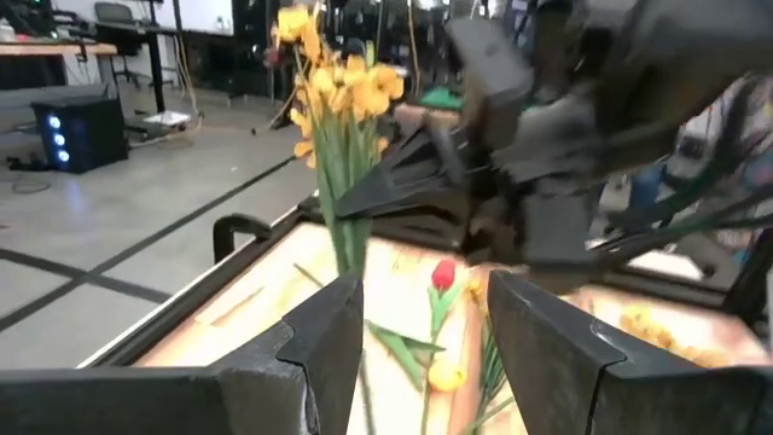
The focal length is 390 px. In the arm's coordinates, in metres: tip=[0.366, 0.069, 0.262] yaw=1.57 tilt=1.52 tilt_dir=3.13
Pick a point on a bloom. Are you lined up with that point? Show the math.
Bloom: at (447, 375)
Going straight down, the gripper lands: below the picture
Gap right in the picture: about 0.079 m
Gap up in the picture: about 0.227 m
Picture right, in the arm's axes = (cos(yaw), sin(yaw)) = (cos(1.57), sin(1.57)) = (0.001, 1.000)
Picture up, in the arm's axes = (-sin(yaw), cos(yaw)) = (-1.000, 0.001)
Move = gap right * picture right + gap up * picture up = 0.079 * (0.001, 1.000) + 0.227 * (-1.000, 0.001) = (-0.227, 0.079) m
Goal = tip + move = (0.366, 0.069) + (-0.227, 0.079) = (0.139, 0.148) m
Length of the move = sqrt((-0.227)^2 + 0.079^2) = 0.240 m
Lined up (within 0.02 m)? 0.240 >= 0.02, so no
